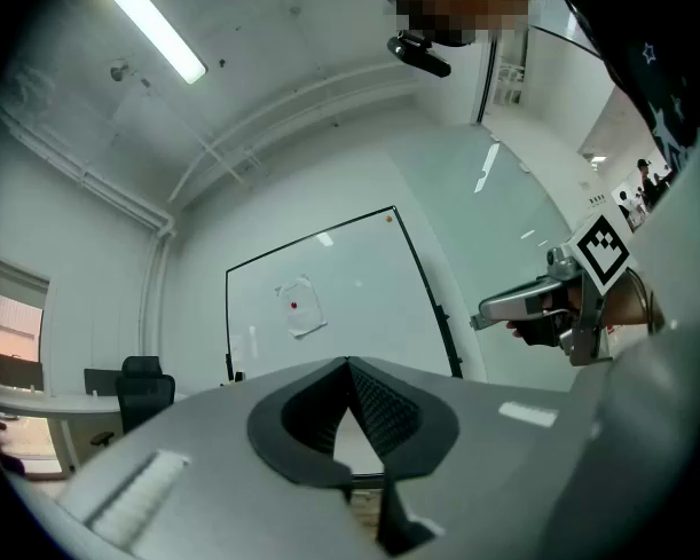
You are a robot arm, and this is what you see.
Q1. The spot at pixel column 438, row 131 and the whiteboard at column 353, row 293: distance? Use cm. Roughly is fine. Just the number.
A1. 209

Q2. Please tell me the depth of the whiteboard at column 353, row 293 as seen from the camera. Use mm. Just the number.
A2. 837

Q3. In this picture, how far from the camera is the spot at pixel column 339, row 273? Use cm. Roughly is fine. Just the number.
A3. 88

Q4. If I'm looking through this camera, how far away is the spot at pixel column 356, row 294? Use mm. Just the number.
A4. 832

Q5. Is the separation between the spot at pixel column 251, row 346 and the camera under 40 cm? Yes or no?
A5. No.

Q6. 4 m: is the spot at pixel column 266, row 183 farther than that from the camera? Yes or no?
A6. No.

